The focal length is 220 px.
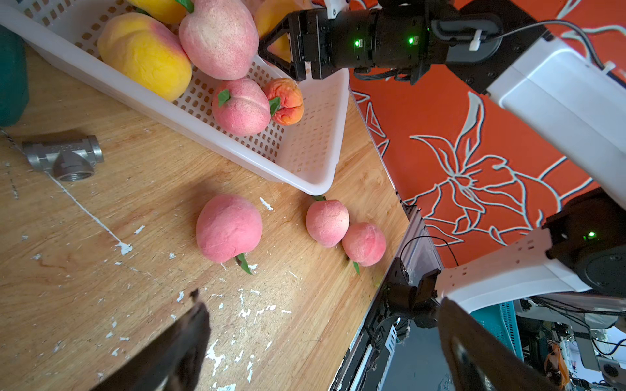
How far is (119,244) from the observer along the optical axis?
0.23 meters

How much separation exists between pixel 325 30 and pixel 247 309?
13.62 inches

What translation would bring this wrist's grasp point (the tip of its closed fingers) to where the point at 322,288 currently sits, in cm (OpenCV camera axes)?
(1.1, 11.5, 29.5)

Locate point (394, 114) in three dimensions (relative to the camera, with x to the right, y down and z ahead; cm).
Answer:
(22.5, -20.0, 62.8)

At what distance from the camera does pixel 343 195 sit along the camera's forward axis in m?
0.48

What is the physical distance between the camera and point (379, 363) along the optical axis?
17.74 inches

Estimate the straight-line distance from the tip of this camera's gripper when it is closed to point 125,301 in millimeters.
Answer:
237

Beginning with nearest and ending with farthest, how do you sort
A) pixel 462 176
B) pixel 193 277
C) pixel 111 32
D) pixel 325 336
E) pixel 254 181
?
pixel 111 32 < pixel 193 277 < pixel 254 181 < pixel 325 336 < pixel 462 176

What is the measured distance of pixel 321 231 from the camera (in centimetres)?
35.2

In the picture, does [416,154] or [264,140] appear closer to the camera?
[264,140]

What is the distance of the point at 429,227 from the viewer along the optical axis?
730 mm

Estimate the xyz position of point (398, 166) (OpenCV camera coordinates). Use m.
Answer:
(0.260, -0.066, 0.693)

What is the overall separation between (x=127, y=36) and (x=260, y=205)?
228mm

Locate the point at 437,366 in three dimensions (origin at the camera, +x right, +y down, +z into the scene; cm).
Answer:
(33.4, 45.9, 60.4)

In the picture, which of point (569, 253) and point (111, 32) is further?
point (569, 253)

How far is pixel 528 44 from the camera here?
19.1 centimetres

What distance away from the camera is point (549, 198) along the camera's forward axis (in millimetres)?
511

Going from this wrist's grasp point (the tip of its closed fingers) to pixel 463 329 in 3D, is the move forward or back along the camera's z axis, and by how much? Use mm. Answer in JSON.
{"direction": "back", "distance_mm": 20}

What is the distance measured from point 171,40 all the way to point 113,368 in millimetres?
308

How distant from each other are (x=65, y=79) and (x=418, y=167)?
28.07 inches

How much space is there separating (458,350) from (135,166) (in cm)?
31.7

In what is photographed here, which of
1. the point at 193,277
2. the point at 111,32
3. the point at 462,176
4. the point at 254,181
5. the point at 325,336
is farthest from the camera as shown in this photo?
the point at 462,176

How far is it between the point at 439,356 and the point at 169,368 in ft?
2.58

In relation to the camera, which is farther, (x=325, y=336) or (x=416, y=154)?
(x=416, y=154)

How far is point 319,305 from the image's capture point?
0.38m

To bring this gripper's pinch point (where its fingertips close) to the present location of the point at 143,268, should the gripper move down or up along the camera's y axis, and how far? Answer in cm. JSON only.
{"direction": "down", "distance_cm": 2.9}

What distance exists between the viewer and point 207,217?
24.2 cm
